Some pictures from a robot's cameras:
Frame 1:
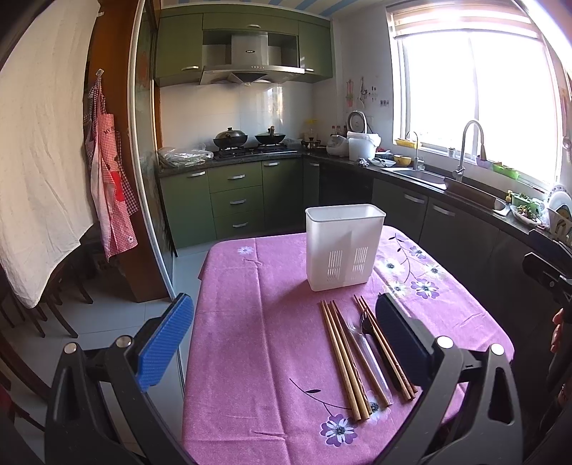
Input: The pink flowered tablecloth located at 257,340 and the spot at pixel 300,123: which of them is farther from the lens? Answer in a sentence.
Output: The spot at pixel 300,123 is further.
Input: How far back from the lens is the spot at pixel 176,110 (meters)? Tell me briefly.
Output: Maybe 1.75 metres.
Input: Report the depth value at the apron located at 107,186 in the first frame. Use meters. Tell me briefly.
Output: Close to 0.85 metres.
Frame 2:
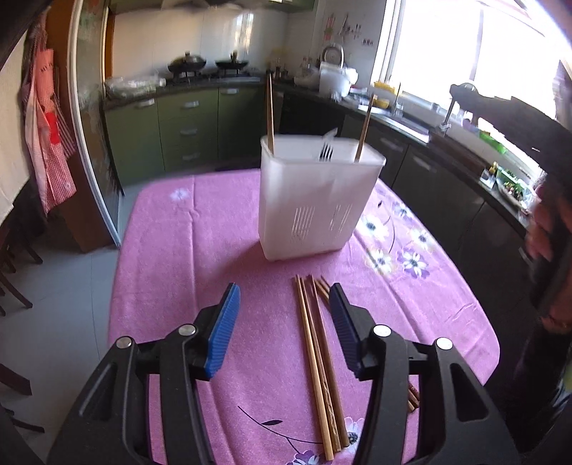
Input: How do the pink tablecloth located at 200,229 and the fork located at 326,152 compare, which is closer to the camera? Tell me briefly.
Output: the fork
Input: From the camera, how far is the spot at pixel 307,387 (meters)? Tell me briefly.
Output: 0.19 metres, roughly.
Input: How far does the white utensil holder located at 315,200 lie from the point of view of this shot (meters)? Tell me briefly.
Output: About 0.25 metres from the camera.
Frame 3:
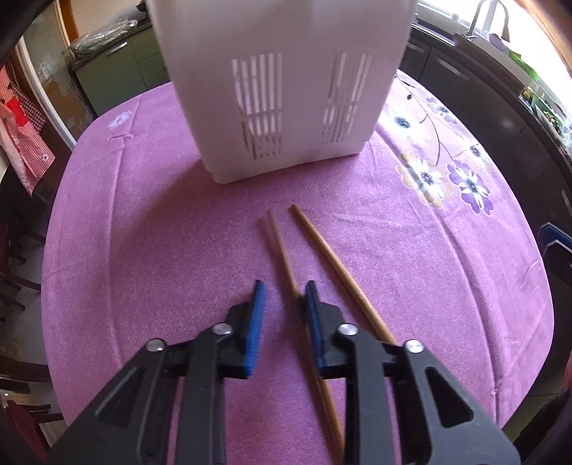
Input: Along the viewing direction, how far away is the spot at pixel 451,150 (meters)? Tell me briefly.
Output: 0.19 metres, roughly.
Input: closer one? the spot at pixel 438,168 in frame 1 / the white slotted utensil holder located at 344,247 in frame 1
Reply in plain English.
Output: Going with the white slotted utensil holder located at 344,247 in frame 1.
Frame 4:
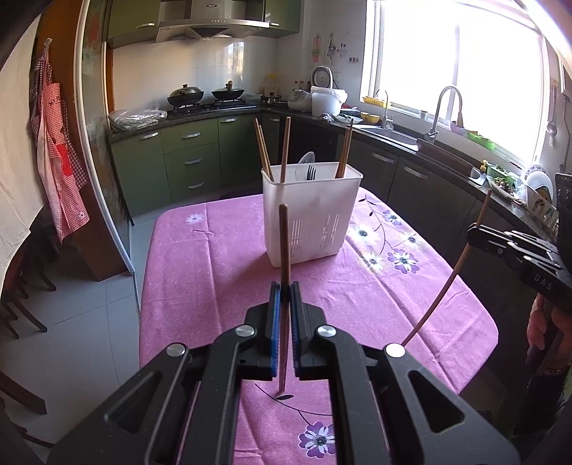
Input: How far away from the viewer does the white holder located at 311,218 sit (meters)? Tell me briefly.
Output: 0.32 metres.
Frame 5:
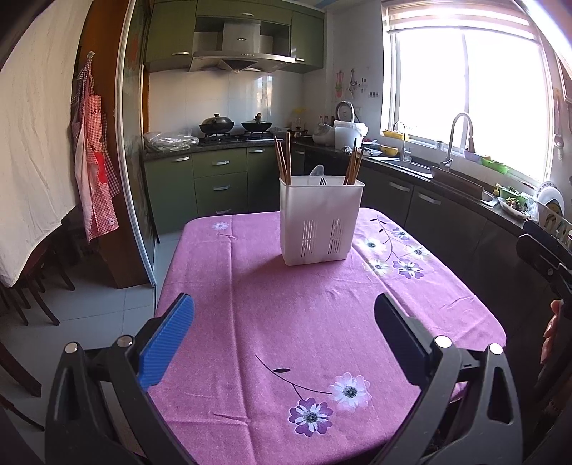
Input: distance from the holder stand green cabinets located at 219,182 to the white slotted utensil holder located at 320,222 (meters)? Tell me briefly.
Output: Somewhere around 1.59 metres.
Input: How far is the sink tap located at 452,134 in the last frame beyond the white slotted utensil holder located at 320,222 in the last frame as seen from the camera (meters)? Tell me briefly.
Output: Roughly 0.54 metres.
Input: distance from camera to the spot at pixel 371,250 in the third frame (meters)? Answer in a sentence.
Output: Its depth is about 0.14 metres.
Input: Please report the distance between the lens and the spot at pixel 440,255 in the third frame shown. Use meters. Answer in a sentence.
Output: It's 0.14 metres away.
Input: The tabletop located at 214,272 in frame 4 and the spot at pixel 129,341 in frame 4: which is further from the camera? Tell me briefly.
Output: The spot at pixel 129,341 in frame 4.
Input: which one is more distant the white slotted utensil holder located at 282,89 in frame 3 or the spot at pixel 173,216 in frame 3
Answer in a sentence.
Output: The spot at pixel 173,216 in frame 3 is deeper.
